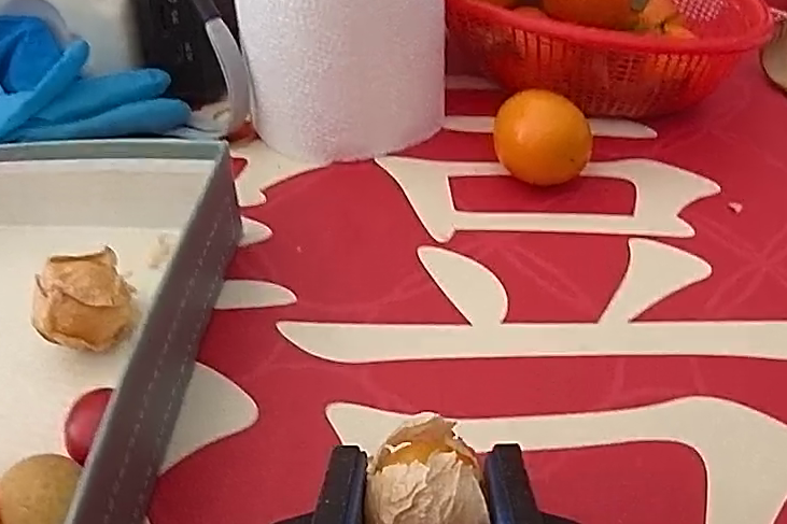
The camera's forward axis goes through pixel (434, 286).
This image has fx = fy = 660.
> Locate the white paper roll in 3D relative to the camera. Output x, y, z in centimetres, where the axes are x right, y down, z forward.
[-2.9, -9.5, 20.9]
